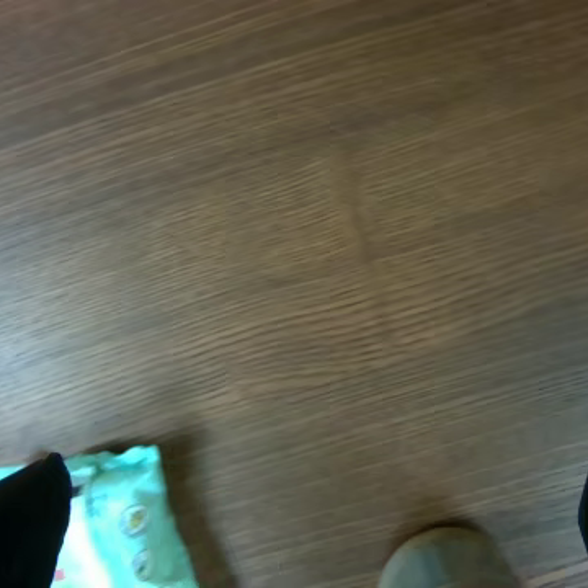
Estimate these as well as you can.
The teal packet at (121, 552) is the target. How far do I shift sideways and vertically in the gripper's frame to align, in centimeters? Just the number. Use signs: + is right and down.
(-8.4, 11.5)
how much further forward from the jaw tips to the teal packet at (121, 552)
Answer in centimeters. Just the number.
7.9
